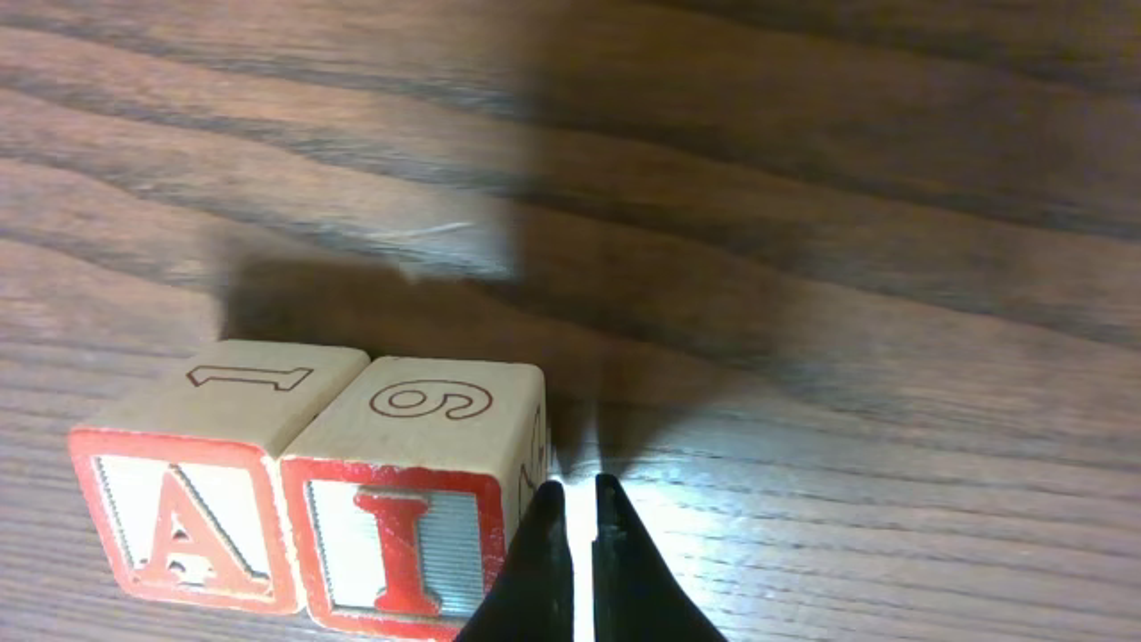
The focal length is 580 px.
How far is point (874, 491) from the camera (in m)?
0.097
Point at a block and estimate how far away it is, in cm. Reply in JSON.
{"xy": [175, 452], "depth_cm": 7.9}
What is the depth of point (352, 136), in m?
0.087
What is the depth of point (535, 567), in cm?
6.7
